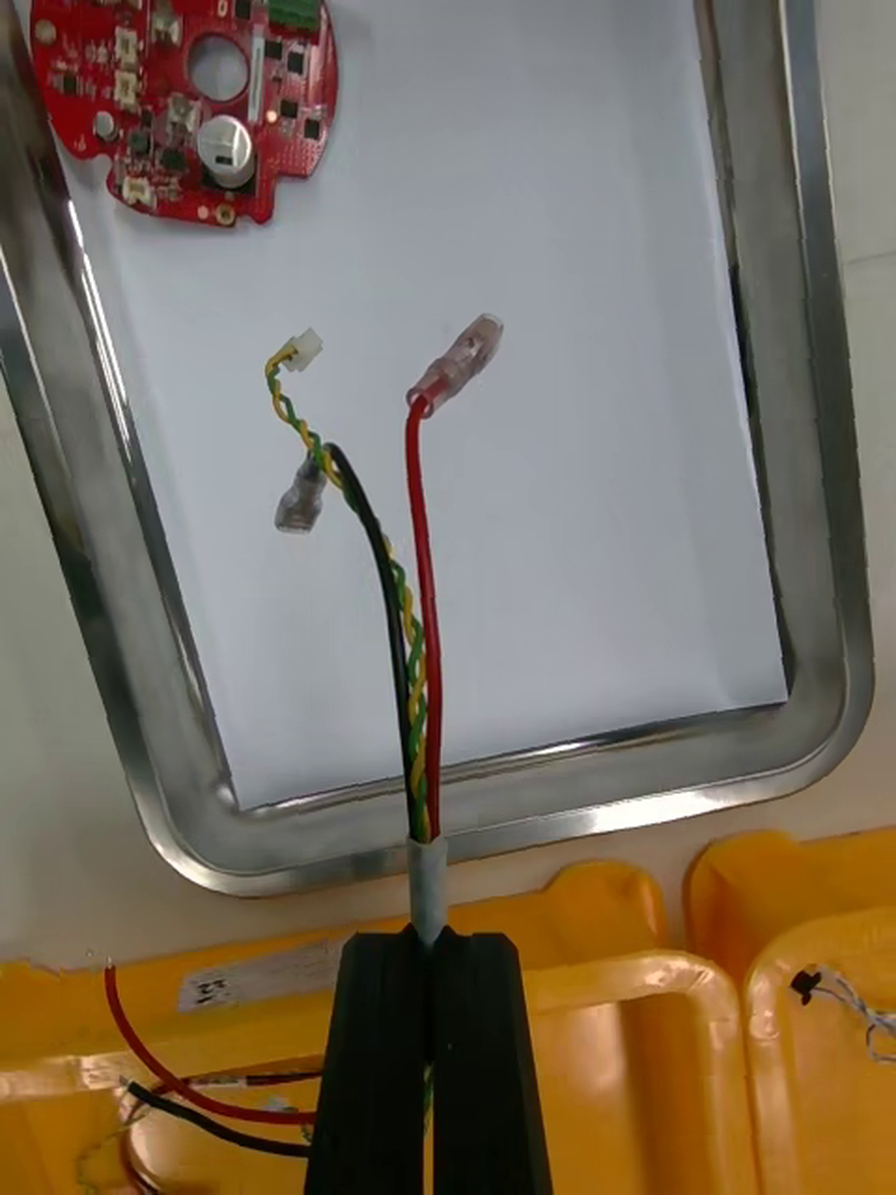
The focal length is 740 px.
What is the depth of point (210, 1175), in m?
0.321
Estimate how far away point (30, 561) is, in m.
0.266
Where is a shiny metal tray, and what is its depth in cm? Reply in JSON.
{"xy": [73, 413], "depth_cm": 23.8}
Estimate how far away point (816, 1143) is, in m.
0.325
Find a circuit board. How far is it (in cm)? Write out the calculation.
Position in the image: (129, 84)
Edges: (49, 113), (333, 113)
Apparent size = 333 − 49 = 284 px
Physical size ≈ 8.6 cm
Distance = focal length × physical size / apparent size = 740 × 8.6 / 284 = 22.4 cm
